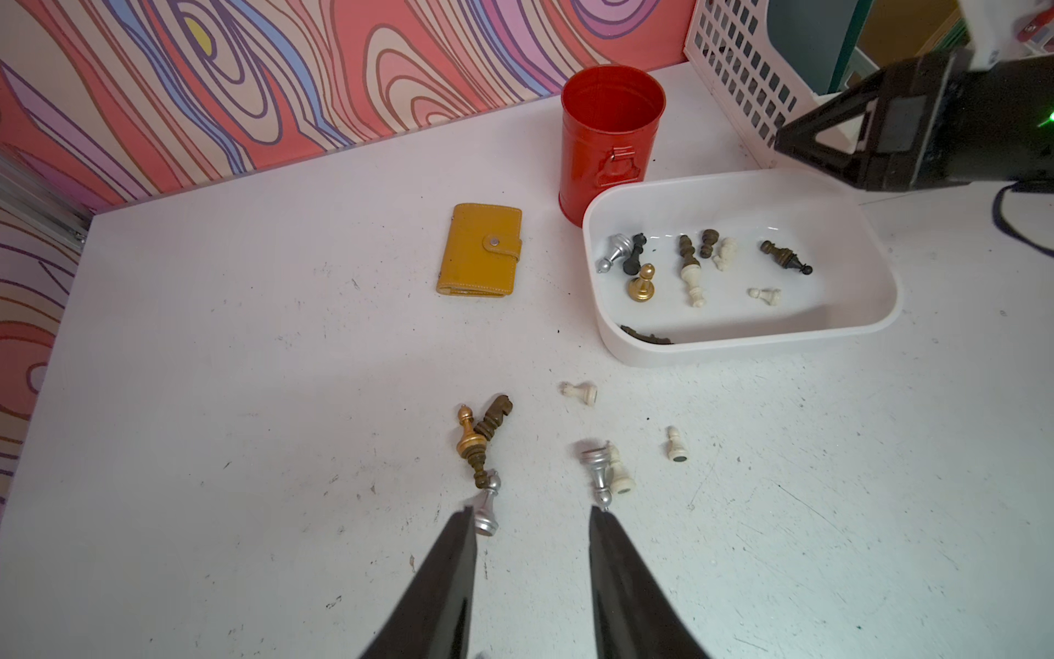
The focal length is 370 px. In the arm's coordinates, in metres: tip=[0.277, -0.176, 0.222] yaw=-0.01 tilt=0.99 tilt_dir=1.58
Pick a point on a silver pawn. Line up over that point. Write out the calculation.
Silver pawn: at (485, 517)
Spot straight below the gripper: (536, 544)
Gap right in the image: about -0.038 m
Gap up in the image: about 0.018 m
Image right, in the arm's axes = (cos(yaw), sin(yaw)) = (cos(-0.01), sin(-0.01)) = (1.000, -0.010)
Image up, in the arm's axes = (-sin(yaw), cos(yaw)) = (0.010, 1.000)
Move = gap right * image right + gap up * image up = -0.038 * (1.000, -0.010) + 0.018 * (0.010, 1.000) = (-0.038, 0.018) m
Target = tip + move = (0.277, -0.176) + (-0.038, 0.018) = (0.239, -0.158) m
Length of the move = sqrt((-0.038)^2 + 0.018^2) = 0.042 m
Lined up to begin with (within 0.02 m)? 0.042 >= 0.02, so no
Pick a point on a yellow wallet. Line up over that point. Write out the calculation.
Yellow wallet: at (478, 252)
Spot straight below the gripper: (536, 544)
Gap right in the image: about -0.057 m
Gap up in the image: about 0.250 m
Image right, in the arm's axes = (cos(yaw), sin(yaw)) = (cos(-0.01), sin(-0.01)) = (1.000, -0.010)
Image up, in the arm's axes = (-sin(yaw), cos(yaw)) = (0.010, 1.000)
Move = gap right * image right + gap up * image up = -0.057 * (1.000, -0.010) + 0.250 * (0.010, 1.000) = (-0.054, 0.251) m
Target = tip + move = (0.277, -0.176) + (-0.054, 0.251) = (0.223, 0.075) m
Length of the move = sqrt((-0.054)^2 + 0.251^2) = 0.257 m
Lined up to begin with (within 0.02 m)? 0.257 >= 0.02, so no
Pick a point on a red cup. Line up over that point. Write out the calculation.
Red cup: at (611, 137)
Spot straight below the gripper: (536, 544)
Gap right in the image: about 0.069 m
Gap up in the image: about 0.283 m
Image right, in the arm's axes = (cos(yaw), sin(yaw)) = (cos(-0.01), sin(-0.01)) = (1.000, -0.010)
Image up, in the arm's axes = (-sin(yaw), cos(yaw)) = (0.010, 1.000)
Move = gap right * image right + gap up * image up = 0.069 * (1.000, -0.010) + 0.283 * (0.010, 1.000) = (0.072, 0.282) m
Target = tip + move = (0.277, -0.176) + (0.072, 0.282) = (0.349, 0.106) m
Length of the move = sqrt(0.072^2 + 0.282^2) = 0.291 m
Lined up to begin with (within 0.02 m)? 0.291 >= 0.02, so no
